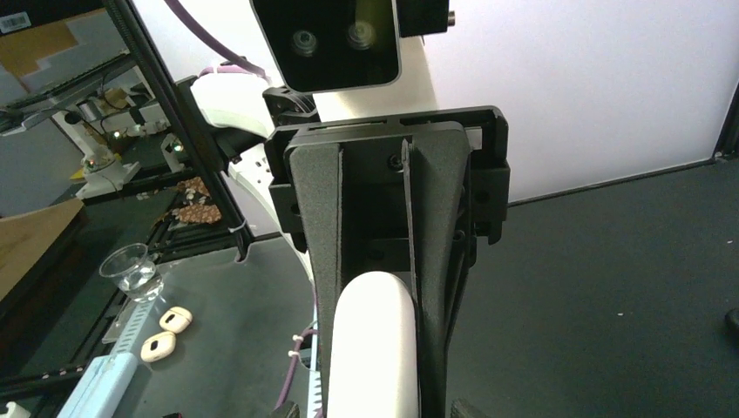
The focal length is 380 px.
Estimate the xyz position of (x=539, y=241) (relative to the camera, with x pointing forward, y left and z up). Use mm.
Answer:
(645, -300, -54)

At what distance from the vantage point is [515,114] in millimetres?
707

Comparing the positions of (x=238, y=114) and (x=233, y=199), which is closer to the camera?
(x=238, y=114)

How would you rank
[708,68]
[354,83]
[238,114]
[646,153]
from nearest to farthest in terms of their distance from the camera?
[354,83], [238,114], [708,68], [646,153]

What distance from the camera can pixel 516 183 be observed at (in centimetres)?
79.8

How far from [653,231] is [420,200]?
66.3 cm

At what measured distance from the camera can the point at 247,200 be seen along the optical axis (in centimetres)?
77.1

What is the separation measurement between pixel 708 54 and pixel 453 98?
0.45m

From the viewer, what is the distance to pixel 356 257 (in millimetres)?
139

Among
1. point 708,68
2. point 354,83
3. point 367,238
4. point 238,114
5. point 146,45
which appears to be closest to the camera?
point 354,83

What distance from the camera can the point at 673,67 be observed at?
0.67 m

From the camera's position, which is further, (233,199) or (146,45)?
(233,199)

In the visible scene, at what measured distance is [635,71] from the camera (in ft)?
2.20

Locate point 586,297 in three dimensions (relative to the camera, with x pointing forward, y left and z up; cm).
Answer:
(53.8, -31.9, -12.5)

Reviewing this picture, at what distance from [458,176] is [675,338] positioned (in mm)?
521

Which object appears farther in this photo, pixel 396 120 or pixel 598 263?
pixel 598 263

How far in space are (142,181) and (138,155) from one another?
178mm

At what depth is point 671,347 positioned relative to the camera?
0.46m

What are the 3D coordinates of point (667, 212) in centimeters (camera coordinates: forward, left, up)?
(63.4, -51.3, -0.4)

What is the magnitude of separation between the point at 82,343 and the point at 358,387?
0.83 m

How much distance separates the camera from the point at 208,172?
2.322ft

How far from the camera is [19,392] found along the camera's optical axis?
0.63 meters

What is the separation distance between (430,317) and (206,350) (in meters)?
0.61
